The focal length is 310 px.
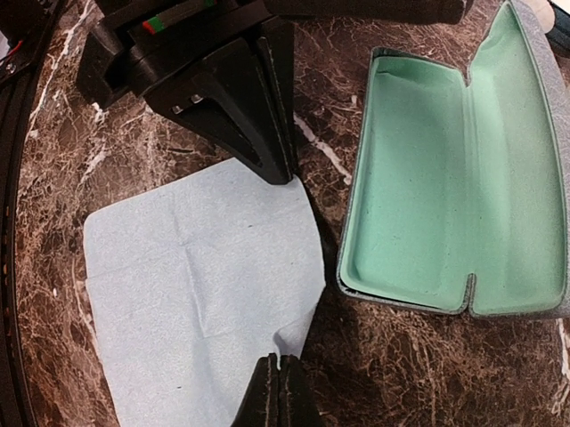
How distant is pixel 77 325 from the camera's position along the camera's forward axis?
144 mm

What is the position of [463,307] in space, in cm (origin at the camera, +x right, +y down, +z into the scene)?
(8.7, 4.3, 11.9)

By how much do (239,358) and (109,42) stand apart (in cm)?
13.9

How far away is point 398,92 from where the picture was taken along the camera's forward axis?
0.585ft

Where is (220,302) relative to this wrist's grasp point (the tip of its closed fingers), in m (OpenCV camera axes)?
(-0.028, -0.009, 0.051)

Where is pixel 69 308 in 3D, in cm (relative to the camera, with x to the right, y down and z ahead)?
(-12.4, 5.6, 14.8)

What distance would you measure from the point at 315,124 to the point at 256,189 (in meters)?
0.054

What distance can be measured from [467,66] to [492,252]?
0.159 meters

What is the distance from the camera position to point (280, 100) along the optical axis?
0.125 m

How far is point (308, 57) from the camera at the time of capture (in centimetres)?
19.7

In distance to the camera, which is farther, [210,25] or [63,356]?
[63,356]

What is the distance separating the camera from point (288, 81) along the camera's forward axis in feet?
0.409

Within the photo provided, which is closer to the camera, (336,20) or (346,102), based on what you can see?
(346,102)

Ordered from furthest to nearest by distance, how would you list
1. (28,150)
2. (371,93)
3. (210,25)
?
(28,150)
(371,93)
(210,25)

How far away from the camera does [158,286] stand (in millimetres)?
149

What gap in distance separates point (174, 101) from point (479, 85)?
0.589 feet

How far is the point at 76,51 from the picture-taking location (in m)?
0.233

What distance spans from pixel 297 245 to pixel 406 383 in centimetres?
9.0

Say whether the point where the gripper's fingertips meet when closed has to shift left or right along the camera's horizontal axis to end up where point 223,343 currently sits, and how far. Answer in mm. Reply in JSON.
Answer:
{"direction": "left", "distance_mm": 26}

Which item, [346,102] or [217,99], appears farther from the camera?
[346,102]

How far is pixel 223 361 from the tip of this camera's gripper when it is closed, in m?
0.052

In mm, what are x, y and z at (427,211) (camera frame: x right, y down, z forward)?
(81, -2, 151)

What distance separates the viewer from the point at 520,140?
116 millimetres

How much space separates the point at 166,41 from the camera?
0.261 ft

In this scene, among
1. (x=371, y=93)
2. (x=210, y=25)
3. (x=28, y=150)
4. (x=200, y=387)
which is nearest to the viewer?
(x=210, y=25)

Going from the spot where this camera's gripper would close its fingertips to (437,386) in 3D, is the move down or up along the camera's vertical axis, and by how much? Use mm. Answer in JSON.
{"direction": "down", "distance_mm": 35}

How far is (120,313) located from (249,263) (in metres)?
0.077
